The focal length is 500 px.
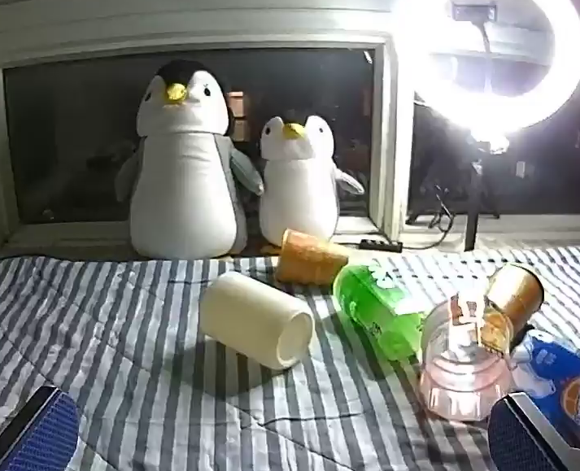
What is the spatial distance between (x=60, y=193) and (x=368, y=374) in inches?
25.87

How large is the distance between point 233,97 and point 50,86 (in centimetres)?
32.6

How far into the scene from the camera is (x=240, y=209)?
0.762 metres

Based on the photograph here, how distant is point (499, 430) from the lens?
0.106 m

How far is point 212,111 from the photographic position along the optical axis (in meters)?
0.699

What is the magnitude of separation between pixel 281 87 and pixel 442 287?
0.412 metres

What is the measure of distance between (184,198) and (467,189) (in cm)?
45.1

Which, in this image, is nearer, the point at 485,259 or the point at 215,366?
the point at 215,366

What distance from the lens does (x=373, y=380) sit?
1.542 feet

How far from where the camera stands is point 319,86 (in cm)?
80.8

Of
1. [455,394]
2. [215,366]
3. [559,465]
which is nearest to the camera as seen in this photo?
[559,465]

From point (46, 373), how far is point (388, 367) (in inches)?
13.89

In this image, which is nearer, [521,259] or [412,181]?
[521,259]

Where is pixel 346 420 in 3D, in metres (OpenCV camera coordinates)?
(0.050, 0.162, 0.418)

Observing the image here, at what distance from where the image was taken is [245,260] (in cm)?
71.6

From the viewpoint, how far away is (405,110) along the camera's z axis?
0.785 meters

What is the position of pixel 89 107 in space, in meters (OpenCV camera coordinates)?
(-0.345, -0.221, 0.796)

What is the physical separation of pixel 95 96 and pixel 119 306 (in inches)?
15.62

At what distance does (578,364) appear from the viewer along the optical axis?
37.7 cm

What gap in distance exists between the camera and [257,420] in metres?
0.417

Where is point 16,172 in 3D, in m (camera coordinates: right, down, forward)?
(-0.506, -0.118, 0.827)

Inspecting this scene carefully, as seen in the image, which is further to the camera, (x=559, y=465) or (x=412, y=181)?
(x=412, y=181)

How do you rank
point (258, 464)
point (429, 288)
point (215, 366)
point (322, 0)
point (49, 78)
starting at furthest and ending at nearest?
point (49, 78), point (322, 0), point (429, 288), point (215, 366), point (258, 464)
